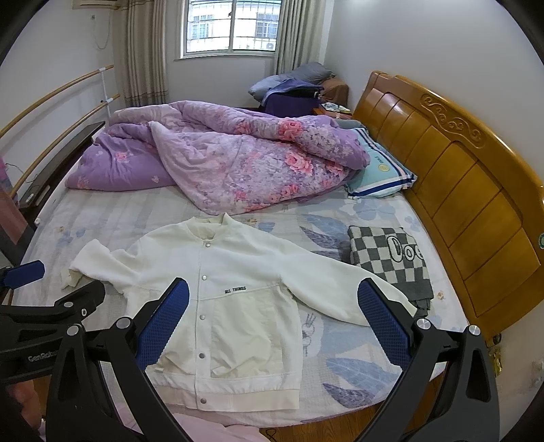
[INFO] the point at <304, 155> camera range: 85 cm
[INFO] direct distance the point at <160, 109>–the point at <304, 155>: 106 cm
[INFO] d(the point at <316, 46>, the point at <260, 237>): 300 cm
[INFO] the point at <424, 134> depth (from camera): 81 cm
